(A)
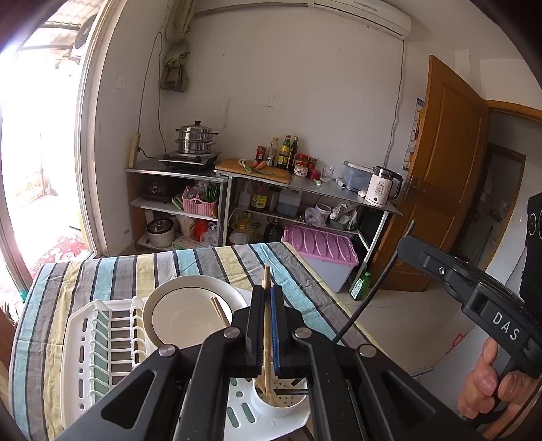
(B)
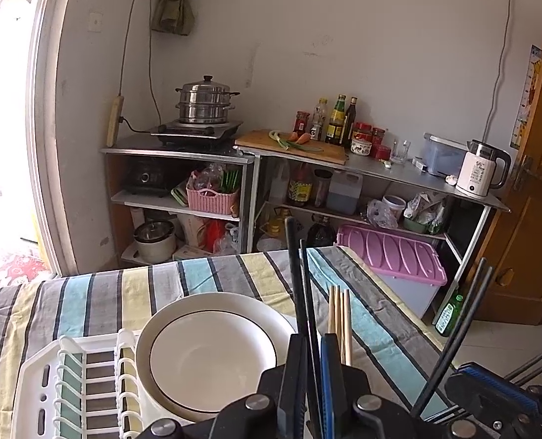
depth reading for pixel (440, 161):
126.1 cm
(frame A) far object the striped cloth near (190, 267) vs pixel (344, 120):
pixel (344, 120)
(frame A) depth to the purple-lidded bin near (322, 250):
136.4 cm
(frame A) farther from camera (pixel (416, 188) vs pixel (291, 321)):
pixel (416, 188)
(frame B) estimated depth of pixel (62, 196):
105.3 cm
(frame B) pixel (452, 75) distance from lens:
125.3 cm
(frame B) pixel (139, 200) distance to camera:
137.8 cm
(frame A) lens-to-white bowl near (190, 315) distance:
28.4 cm
